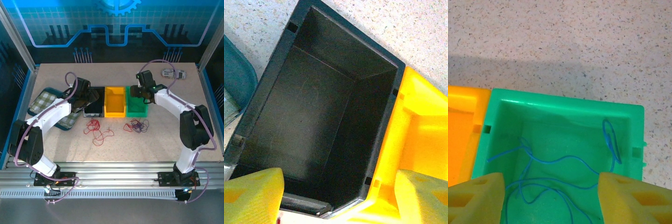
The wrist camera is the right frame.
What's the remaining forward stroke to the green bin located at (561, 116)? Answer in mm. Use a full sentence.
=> The fingertips would draw even with the green bin located at (561, 116) after a forward move of 80 millimeters.
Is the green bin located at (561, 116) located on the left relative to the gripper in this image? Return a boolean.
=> False
